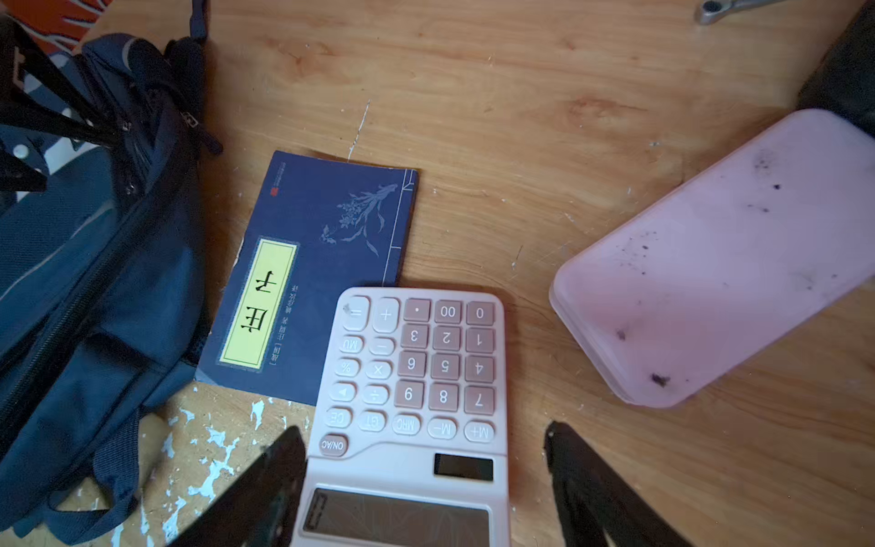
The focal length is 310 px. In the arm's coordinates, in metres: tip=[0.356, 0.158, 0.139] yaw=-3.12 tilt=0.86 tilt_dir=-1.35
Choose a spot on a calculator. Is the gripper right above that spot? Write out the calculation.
Calculator: pixel (416, 369)
Going straight down, the gripper lands at: (460, 415)
Gap right in the picture ≈ -0.027 m
Gap up in the picture ≈ 0.026 m
Picture right, in the arm's axes = (cos(yaw), sin(yaw)) = (cos(-3.12), sin(-3.12)) = (-1.000, -0.022)
Picture up, in the arm's axes = (-sin(yaw), cos(yaw)) = (0.022, -1.000)
Move = gap right × picture right + gap up × picture up = -0.027 × (-1.000, -0.022) + 0.026 × (0.022, -1.000) = (0.028, -0.025) m
New position = tip + move = (0.356, 0.158) + (0.028, -0.025) = (0.384, 0.133) m
Distance to move = √(0.028² + (-0.025)²) = 0.038 m
Lined up (within 0.02 m)? 0.038 ≥ 0.02, so no
